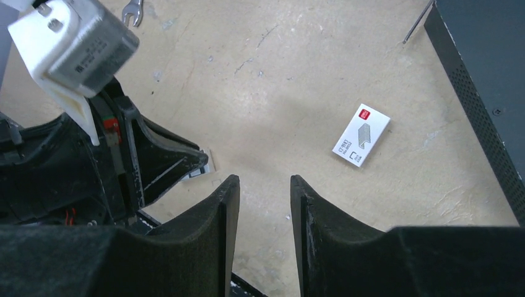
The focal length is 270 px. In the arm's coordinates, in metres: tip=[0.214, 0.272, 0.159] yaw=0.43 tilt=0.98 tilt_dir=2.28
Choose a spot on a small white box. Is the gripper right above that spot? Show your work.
Small white box: pixel (369, 122)
Going straight down, the gripper lands at: (318, 171)
Offset right in the picture ≈ 0.052 m
Offset up in the picture ≈ 0.048 m
Picture right, in the arm's axes = (cos(yaw), sin(yaw)) = (cos(0.43), sin(0.43)) = (0.909, 0.417)
Picture up, in the arm's axes = (-sin(yaw), cos(yaw)) = (-0.417, 0.909)
Move = offset right × picture right + offset up × picture up = 0.052 × (0.909, 0.417) + 0.048 × (-0.417, 0.909) = (0.027, 0.065) m
Goal = tip + move = (0.214, 0.272) + (0.027, 0.065) = (0.241, 0.337) m
Distance to move = √(0.027² + 0.065²) = 0.070 m
Lined up (within 0.02 m)? 0.070 ≥ 0.02, so no
